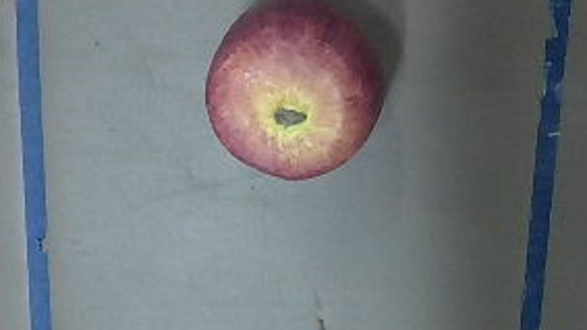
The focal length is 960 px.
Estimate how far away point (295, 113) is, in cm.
38.4
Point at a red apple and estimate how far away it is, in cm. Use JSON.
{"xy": [295, 84], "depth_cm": 38.0}
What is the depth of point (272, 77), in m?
0.379
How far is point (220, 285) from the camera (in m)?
0.471
